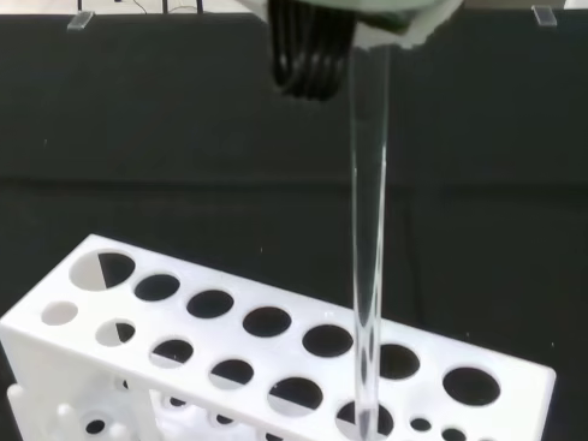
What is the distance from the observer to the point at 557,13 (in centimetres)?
80.0

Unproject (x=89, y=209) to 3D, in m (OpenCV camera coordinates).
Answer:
(-0.150, -0.008, 0.536)

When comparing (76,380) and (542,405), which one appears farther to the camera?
(76,380)

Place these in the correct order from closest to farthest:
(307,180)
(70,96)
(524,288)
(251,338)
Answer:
(251,338) < (524,288) < (307,180) < (70,96)

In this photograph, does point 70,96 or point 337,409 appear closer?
point 337,409

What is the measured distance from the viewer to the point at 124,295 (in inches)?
13.15

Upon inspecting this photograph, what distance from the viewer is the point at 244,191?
0.551 metres

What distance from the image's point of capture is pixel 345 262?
485mm

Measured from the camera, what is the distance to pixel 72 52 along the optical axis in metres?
0.754

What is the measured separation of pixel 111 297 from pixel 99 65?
45.1cm

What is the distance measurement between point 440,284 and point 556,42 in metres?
0.387

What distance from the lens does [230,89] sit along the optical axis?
26.82 inches

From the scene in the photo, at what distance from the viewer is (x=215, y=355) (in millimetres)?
302

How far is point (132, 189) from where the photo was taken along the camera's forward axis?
55.6 cm

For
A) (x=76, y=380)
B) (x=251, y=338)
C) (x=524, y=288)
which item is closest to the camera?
(x=251, y=338)

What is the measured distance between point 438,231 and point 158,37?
1.362 feet

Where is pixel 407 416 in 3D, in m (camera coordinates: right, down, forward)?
(0.042, 0.074, 0.276)

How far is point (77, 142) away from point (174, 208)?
13.4 cm

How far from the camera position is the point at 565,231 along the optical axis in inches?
19.96

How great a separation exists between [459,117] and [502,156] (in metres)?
0.066

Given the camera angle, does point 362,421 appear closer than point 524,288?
Yes

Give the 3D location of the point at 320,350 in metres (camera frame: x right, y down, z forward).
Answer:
(0.015, 0.074, 0.417)

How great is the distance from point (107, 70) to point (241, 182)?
24.3 cm
